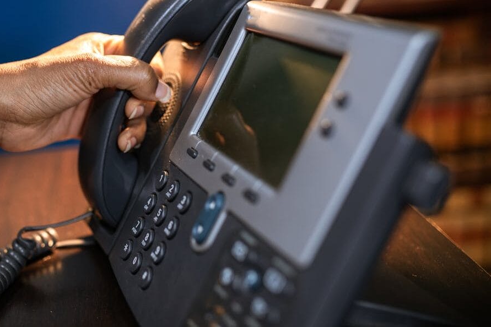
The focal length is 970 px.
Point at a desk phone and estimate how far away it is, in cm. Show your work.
Location: (256, 158)
Edges: (147, 324), (349, 15)
Size in the image = √((349 − 147)² + (324 − 15)²) = 369 px
Actual size ≈ 20.4 cm
Distance from the camera = focal length × actual size ÷ size in the image = 970 × 20.4 ÷ 369 = 53.6 cm
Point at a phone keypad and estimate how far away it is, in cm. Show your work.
Location: (158, 221)
Edges: (138, 284), (174, 180)
Size in the image = √((174 − 138)² + (284 − 180)²) = 110 px
Actual size ≈ 7.0 cm
Distance from the camera = focal length × actual size ÷ size in the image = 970 × 7.0 ÷ 110 = 61.7 cm
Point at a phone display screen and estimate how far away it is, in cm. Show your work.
Location: (267, 104)
Edges: (237, 162), (299, 44)
Size in the image = √((299 − 237)² + (162 − 44)²) = 133 px
Actual size ≈ 7.6 cm
Distance from the camera = focal length × actual size ÷ size in the image = 970 × 7.6 ÷ 133 = 55.4 cm
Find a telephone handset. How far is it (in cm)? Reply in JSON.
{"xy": [141, 43], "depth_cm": 71.1}
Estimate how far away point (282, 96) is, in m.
0.55
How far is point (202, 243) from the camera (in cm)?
54.6
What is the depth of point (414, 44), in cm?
45.8
